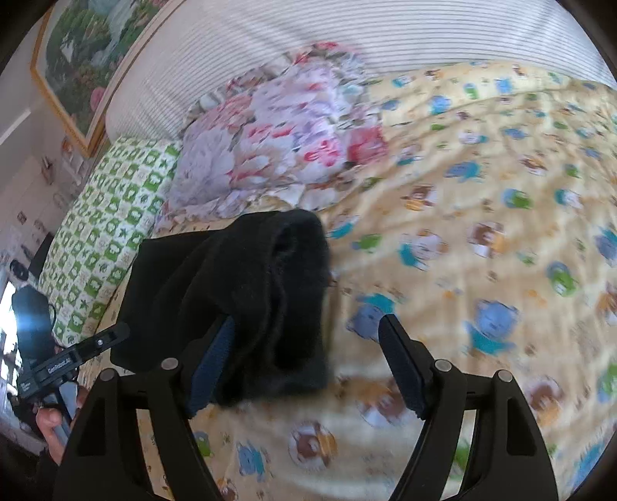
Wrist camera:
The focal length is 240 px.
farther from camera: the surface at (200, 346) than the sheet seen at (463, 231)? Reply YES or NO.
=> NO
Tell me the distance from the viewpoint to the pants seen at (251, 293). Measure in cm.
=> 11.7cm
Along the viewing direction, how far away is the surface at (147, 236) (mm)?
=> 461mm
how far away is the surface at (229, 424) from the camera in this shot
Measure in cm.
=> 15.0cm
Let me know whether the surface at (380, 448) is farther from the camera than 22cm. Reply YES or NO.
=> NO
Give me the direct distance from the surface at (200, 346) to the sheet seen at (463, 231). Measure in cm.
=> 17.3cm
